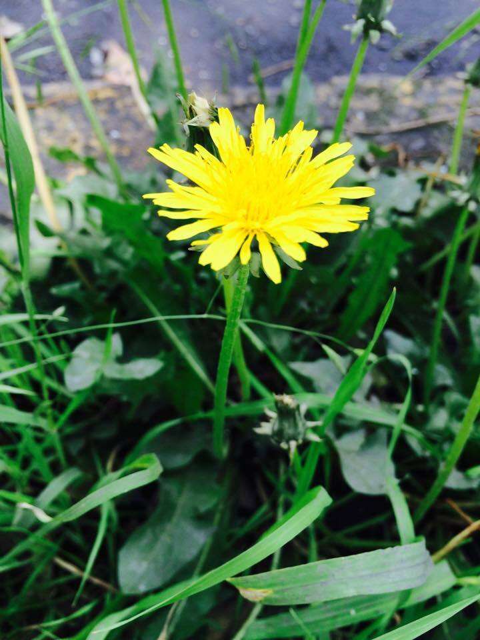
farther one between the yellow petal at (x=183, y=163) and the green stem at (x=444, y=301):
green stem
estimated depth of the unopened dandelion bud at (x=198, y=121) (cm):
16.6
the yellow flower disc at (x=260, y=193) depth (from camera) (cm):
16.3
